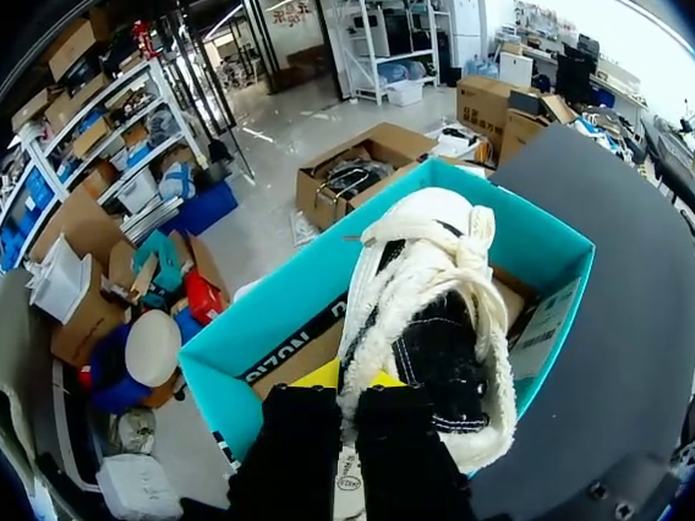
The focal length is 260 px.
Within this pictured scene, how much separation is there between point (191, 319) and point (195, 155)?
1478 mm

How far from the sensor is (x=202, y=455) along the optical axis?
0.832m

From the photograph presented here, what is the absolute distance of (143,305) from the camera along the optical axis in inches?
39.42

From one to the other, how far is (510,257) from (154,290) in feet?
4.499

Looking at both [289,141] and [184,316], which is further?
[289,141]

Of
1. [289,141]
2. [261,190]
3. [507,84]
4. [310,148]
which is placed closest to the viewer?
[507,84]

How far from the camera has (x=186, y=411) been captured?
3.216 feet

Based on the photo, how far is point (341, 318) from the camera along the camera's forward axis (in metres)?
0.324

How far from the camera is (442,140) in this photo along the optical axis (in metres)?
1.457

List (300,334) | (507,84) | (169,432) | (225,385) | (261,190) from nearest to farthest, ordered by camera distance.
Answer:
(225,385) → (300,334) → (169,432) → (507,84) → (261,190)

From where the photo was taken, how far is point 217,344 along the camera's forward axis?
0.206m

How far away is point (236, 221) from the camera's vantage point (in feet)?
5.823

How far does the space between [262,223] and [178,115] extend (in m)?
1.152

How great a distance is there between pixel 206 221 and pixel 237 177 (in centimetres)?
63.0

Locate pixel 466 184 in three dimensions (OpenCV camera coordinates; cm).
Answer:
(13.6, -8.9, 26.6)

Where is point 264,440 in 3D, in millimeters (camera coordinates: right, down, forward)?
(-27, 57, 65)

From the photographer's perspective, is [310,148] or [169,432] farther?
[310,148]

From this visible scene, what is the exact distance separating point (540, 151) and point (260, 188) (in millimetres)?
1935

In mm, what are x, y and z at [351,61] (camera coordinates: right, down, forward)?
(45, -2436, 2478)

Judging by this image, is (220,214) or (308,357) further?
(220,214)

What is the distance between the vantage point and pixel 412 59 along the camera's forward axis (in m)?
2.517

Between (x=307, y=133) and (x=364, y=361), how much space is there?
2.749 m

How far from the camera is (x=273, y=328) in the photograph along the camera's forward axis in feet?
0.797
